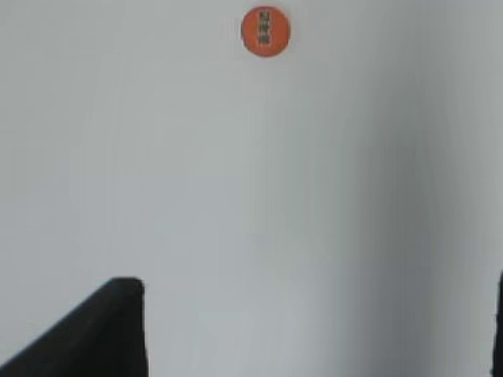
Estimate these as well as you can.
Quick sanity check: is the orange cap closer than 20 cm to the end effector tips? No.
